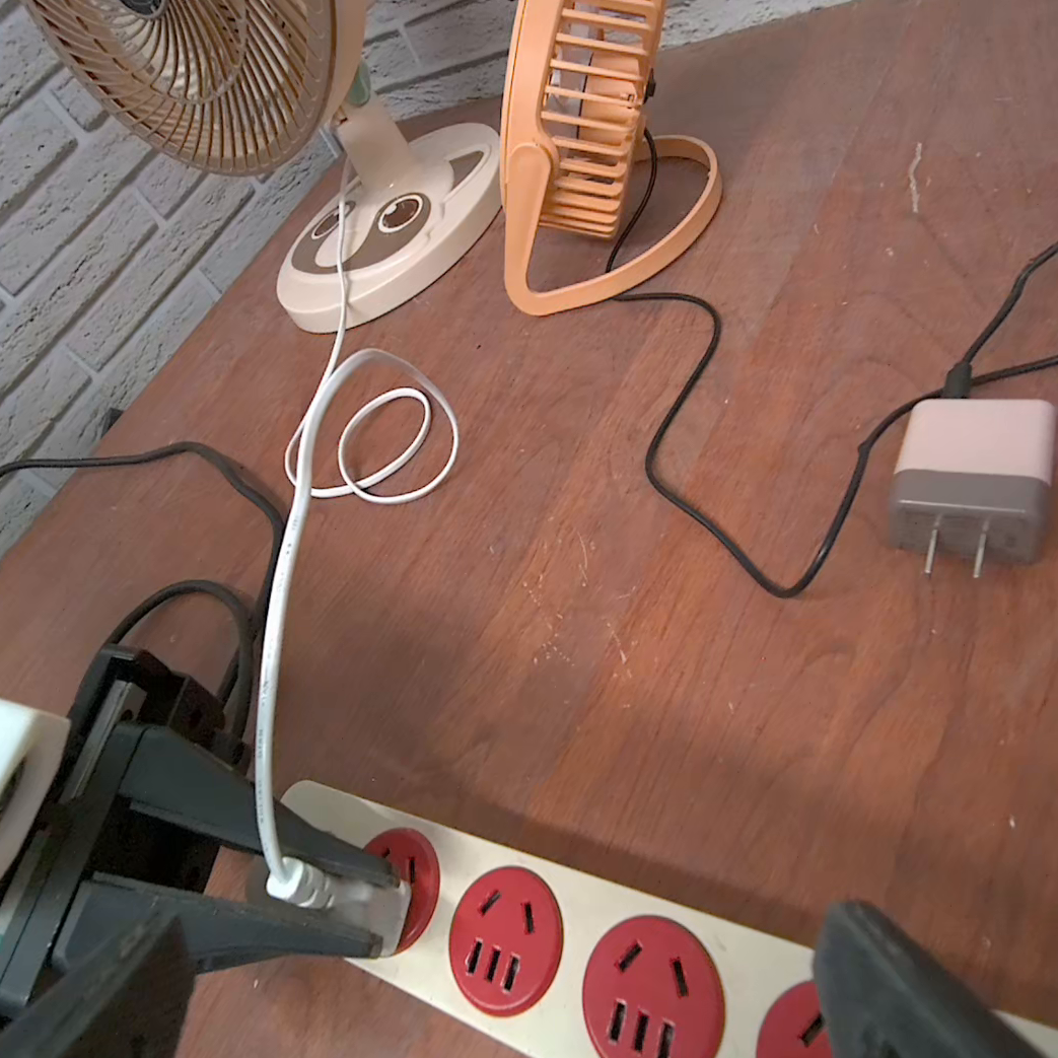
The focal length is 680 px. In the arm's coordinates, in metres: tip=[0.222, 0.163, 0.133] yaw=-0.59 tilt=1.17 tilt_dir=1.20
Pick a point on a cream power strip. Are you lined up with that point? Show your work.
Cream power strip: pixel (542, 1019)
Where the gripper would land if it went straight down: (695, 1023)
Gap right in the image: about -0.041 m
Gap up in the image: about 0.002 m
Image right, in the arm's axes = (cos(yaw), sin(yaw)) = (cos(-0.59), sin(-0.59)) = (0.831, -0.556)
Image up, in the arm's axes = (-sin(yaw), cos(yaw)) = (0.556, 0.831)
Move = gap right * image right + gap up * image up = -0.041 * (0.831, -0.556) + 0.002 * (0.556, 0.831) = (-0.033, 0.024) m
New position = tip + move = (0.222, 0.163) + (-0.033, 0.024) = (0.189, 0.187) m
Length of the move = sqrt((-0.033)^2 + 0.024^2) = 0.041 m
Lined up (within 0.02 m)? 0.041 >= 0.02, so no
